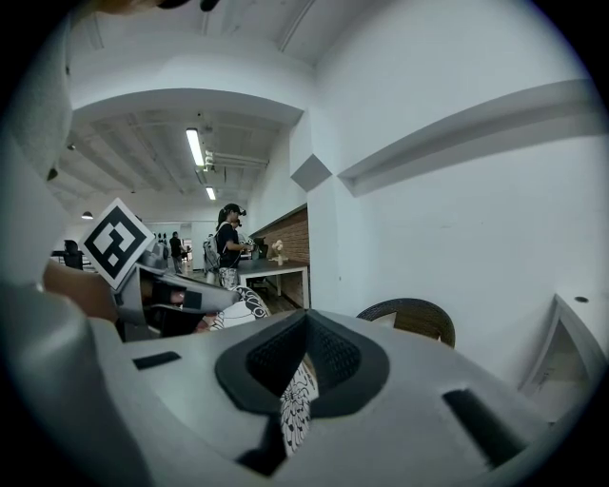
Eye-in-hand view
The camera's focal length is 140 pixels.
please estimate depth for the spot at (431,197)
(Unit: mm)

563 mm

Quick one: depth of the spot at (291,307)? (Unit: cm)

209.6 cm

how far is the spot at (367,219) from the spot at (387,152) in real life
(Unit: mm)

437 mm

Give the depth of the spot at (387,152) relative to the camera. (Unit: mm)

657 mm

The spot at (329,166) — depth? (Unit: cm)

94.6 cm

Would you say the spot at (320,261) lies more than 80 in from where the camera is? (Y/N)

N

